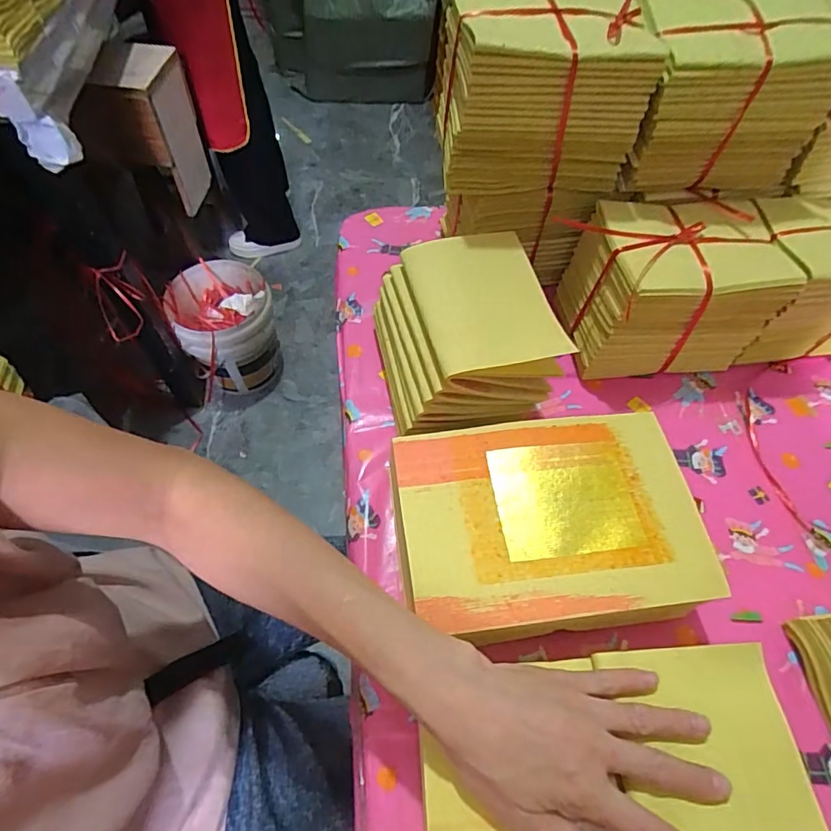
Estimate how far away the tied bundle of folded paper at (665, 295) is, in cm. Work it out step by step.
Edge pixels: (555, 289), (802, 289)
Physical size ≈ 25.3 cm
Size in pixels = 802 - 555 = 247 px
Focal length ≈ 500 px
Distance from the camera = focal length * physical size / size in pixels = 500 * 25.3 / 247 = 51.2 cm
